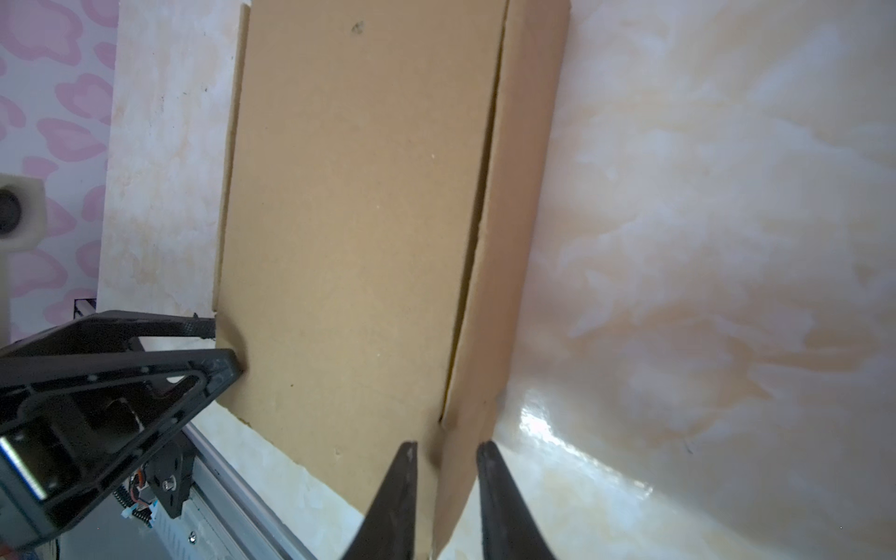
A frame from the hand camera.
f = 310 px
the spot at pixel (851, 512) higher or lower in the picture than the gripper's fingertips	lower
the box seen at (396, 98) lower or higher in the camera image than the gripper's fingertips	higher
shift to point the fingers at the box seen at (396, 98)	left: 0.015 meters, up: 0.092 meters
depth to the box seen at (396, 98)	0.110 meters
